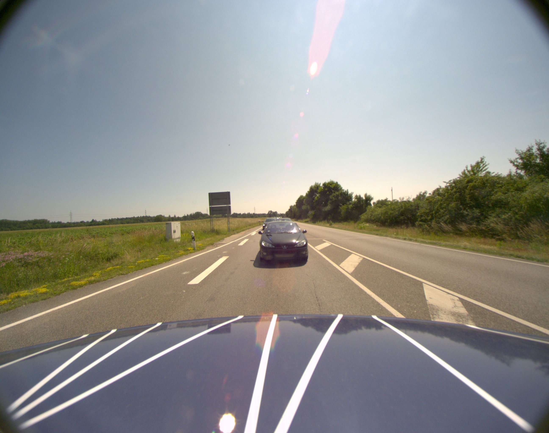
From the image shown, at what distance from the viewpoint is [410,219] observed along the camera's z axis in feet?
62.3

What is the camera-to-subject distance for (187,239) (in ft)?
44.5

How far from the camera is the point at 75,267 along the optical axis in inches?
263

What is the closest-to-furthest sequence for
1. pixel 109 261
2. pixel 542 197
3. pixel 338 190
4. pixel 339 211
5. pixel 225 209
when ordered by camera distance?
pixel 109 261
pixel 542 197
pixel 225 209
pixel 339 211
pixel 338 190

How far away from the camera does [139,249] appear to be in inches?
412

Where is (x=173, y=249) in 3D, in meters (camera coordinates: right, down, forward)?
(-5.71, 1.71, 10.77)

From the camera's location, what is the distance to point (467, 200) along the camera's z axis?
13237mm

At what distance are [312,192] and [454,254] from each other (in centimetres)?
4697

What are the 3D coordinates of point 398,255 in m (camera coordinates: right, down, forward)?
(4.95, 1.47, 7.77)

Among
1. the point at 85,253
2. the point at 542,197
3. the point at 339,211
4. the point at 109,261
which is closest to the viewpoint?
the point at 85,253

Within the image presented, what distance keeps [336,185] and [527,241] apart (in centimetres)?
3793

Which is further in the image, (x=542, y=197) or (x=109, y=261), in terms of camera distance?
(x=542, y=197)

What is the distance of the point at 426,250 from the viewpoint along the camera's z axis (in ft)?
28.1

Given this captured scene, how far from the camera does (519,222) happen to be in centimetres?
1014

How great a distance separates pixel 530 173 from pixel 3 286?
26892mm

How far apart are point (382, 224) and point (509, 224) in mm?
11549

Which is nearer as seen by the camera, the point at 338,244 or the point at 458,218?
the point at 338,244

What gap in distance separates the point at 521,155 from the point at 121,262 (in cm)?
2559

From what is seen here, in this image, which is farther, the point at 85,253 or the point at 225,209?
the point at 225,209

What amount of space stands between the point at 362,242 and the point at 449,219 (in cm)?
741

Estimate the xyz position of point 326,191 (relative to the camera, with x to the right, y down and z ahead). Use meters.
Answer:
(12.53, -6.61, 47.28)

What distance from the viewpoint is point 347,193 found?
38133 millimetres

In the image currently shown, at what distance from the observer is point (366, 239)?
12.7m
